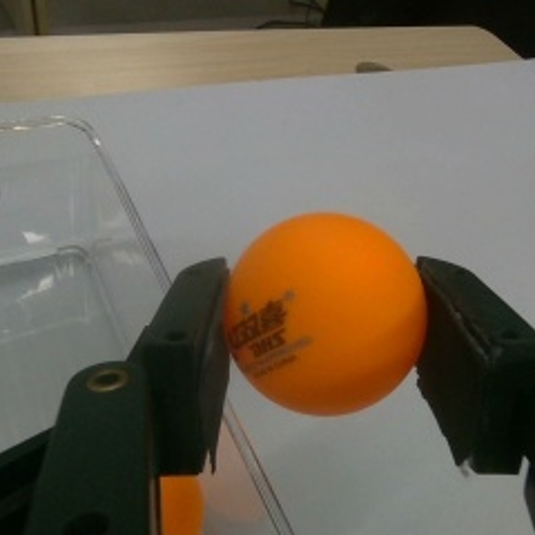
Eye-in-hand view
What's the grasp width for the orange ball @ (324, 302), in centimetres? 3.5 centimetres
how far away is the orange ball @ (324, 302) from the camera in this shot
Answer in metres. 0.070 metres
